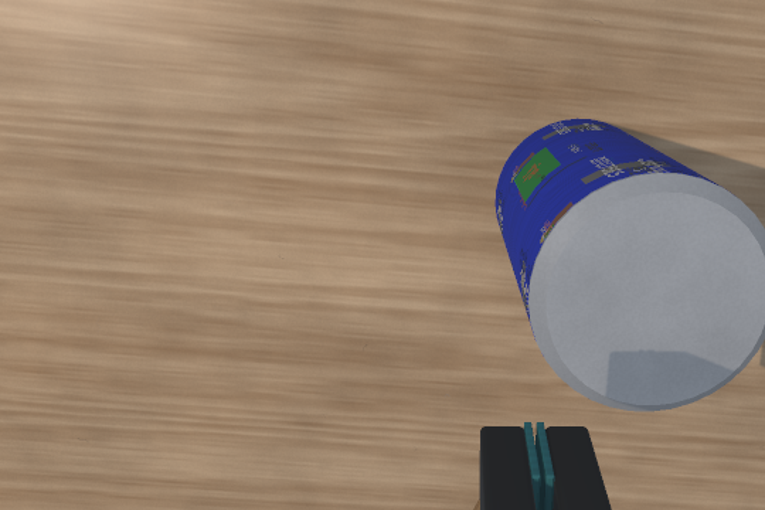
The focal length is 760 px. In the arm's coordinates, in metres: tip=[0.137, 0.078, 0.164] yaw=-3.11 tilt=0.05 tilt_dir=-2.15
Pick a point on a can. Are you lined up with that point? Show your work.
Can: pixel (633, 267)
Spot straight below the gripper: (478, 214)
Gap right in the image ~ 0.033 m
Gap up in the image ~ 0.017 m, ignoring height (the point only appears below the landing spot because of the viewpoint)
Image right, in the arm's axes = (cos(yaw), sin(yaw)) = (cos(-3.11), sin(-3.11)) = (-1.000, -0.032)
Image up, in the arm's axes = (-sin(yaw), cos(yaw)) = (0.032, -1.000)
Move = gap right * image right + gap up * image up = 0.033 * (-1.000, -0.032) + 0.017 * (0.032, -1.000) = (-0.032, -0.018) m
New position = tip + move = (0.137, 0.078) + (-0.032, -0.018) = (0.105, 0.060) m
Length of the move = sqrt((-0.032)**2 + (-0.018)**2) = 0.037 m
Lined up (within 0.02 m)? 0.037 >= 0.02, so no
